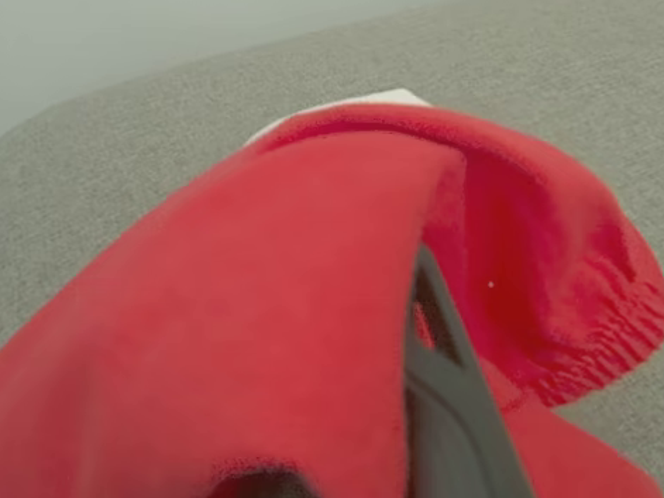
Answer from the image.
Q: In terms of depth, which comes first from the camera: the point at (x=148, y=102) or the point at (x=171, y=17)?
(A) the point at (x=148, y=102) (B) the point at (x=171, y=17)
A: A
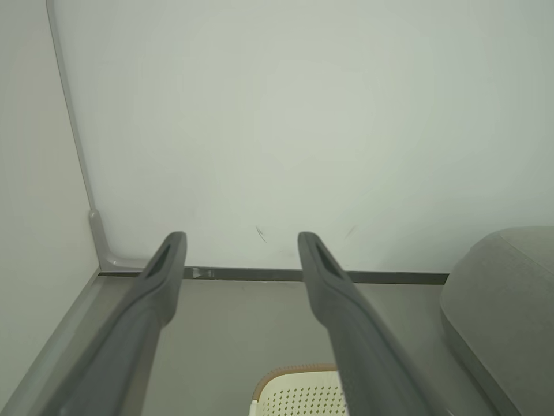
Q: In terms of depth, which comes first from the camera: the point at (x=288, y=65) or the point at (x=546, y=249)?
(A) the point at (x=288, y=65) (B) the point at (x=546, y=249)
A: B
